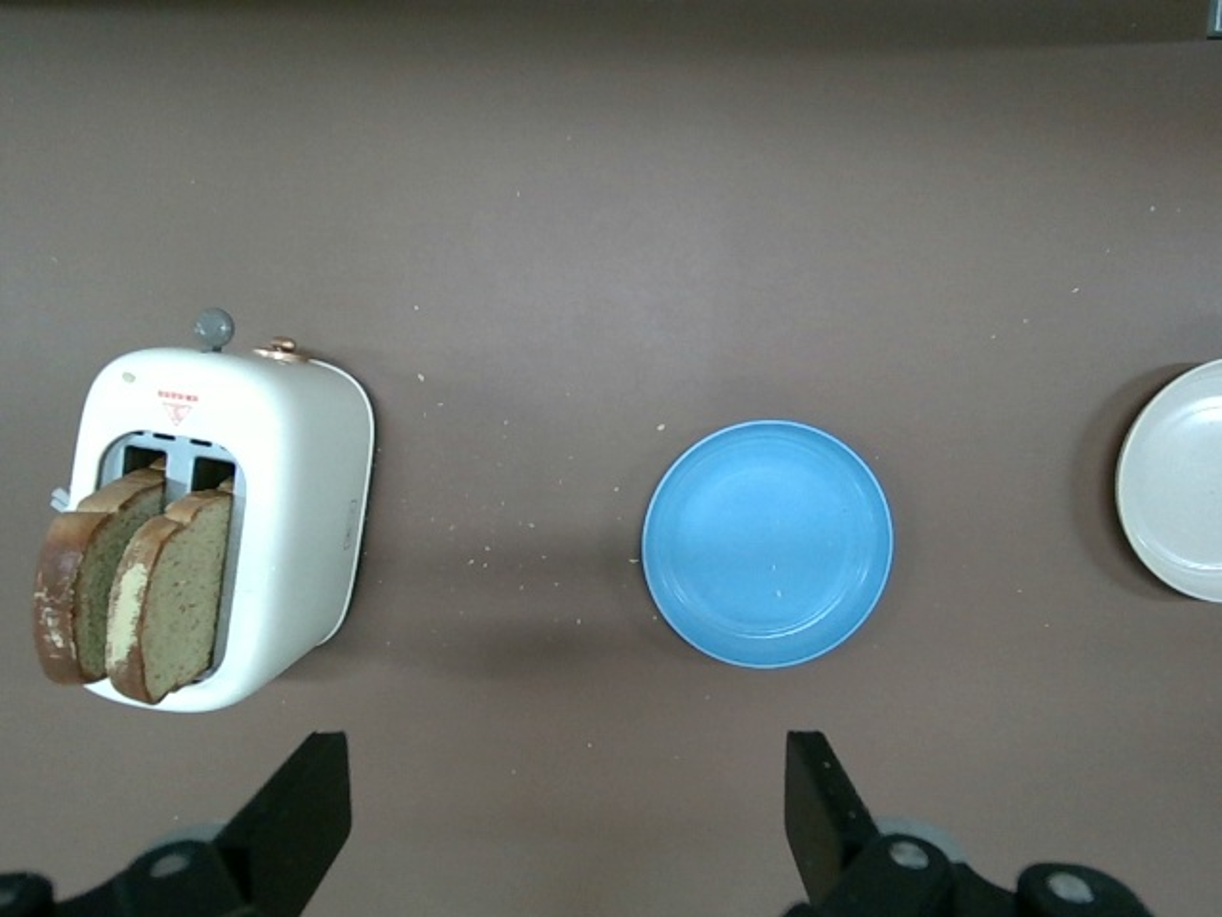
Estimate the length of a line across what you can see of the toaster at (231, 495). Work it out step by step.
Real span ≈ 22.3 cm
Opposite edges: (165, 349), (304, 653)
Apparent span = sqrt((304 - 165)^2 + (653 - 349)^2) = 334 px
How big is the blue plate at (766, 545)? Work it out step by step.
Real span ≈ 19.8 cm
Opposite edges: (712, 653), (823, 431)
Apparent span = sqrt((823 - 712)^2 + (653 - 431)^2) = 248 px
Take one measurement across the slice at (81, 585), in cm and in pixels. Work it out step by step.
Real span ≈ 10.9 cm
Opposite edges: (50, 677), (119, 479)
Apparent span = sqrt((119 - 50)^2 + (677 - 479)^2) = 210 px
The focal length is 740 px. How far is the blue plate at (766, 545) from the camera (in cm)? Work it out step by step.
Distance from the camera = focal length * real span / apparent span = 740 * 19.8 / 248 = 59.1 cm
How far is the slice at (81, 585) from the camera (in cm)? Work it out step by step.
Distance from the camera = focal length * real span / apparent span = 740 * 10.9 / 210 = 38.4 cm
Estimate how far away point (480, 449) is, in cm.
59.7
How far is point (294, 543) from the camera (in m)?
0.464
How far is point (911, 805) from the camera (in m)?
0.628
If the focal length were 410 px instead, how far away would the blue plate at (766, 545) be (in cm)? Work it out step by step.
Distance from the camera = focal length * real span / apparent span = 410 * 19.8 / 248 = 32.7 cm
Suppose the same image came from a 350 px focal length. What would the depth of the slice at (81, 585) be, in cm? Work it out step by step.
Distance from the camera = focal length * real span / apparent span = 350 * 10.9 / 210 = 18.2 cm
